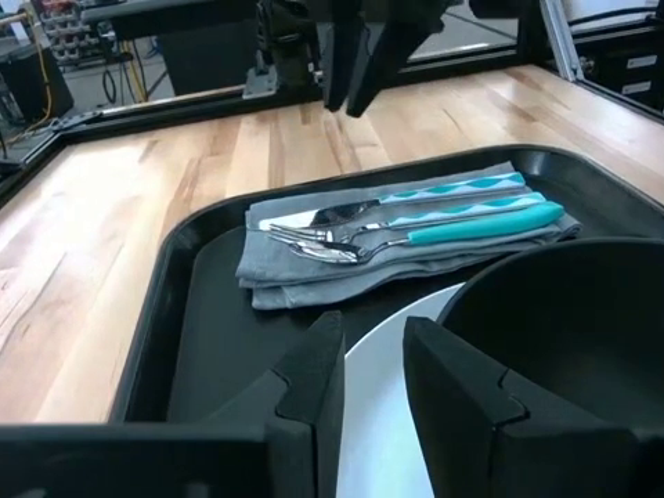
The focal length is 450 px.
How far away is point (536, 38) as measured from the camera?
668mm

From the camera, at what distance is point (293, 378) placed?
0.237 feet

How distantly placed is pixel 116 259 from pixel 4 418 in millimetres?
163

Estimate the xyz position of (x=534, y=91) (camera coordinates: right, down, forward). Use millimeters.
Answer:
(269, -208, 593)

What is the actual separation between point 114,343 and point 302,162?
28.8 cm

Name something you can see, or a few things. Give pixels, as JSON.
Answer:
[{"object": "bowl", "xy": [606, 332]}]

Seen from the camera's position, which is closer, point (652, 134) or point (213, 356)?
point (213, 356)

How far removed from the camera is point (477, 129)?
51.8 cm

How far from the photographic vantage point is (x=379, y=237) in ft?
1.08

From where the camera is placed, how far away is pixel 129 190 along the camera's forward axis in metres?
0.52

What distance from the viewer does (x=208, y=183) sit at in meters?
0.51

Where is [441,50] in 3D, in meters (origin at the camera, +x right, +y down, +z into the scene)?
(0.180, -0.326, 0.736)

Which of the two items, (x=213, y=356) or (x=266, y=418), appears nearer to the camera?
(x=266, y=418)

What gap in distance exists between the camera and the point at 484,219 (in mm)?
320

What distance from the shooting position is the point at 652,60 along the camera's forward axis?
2.288 ft

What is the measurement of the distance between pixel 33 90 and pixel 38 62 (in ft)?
0.69

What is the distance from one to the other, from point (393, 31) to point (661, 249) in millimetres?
196
